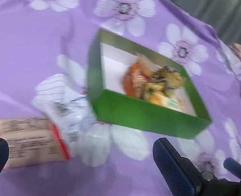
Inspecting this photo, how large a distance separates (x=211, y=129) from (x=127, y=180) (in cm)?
35.7

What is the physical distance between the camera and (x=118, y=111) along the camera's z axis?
267 millimetres

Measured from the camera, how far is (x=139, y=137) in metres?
0.304

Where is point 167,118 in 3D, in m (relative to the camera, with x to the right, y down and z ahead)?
(0.085, 0.037, 0.300)

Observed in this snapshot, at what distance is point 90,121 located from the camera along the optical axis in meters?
0.217

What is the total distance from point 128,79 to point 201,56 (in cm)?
49.7

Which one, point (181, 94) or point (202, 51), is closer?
point (181, 94)

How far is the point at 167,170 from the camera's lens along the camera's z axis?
0.092 metres

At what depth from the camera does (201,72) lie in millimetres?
690

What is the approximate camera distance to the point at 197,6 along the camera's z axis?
0.988 metres

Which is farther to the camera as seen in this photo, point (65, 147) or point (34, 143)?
point (65, 147)

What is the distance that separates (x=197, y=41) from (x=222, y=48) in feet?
0.448

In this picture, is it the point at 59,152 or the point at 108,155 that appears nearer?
the point at 59,152

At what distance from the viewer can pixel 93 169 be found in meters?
0.217

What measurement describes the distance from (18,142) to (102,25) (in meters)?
0.529

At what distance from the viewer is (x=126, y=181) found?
23.0 cm

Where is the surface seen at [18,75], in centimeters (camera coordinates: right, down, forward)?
(-16.3, -3.5, 24.3)
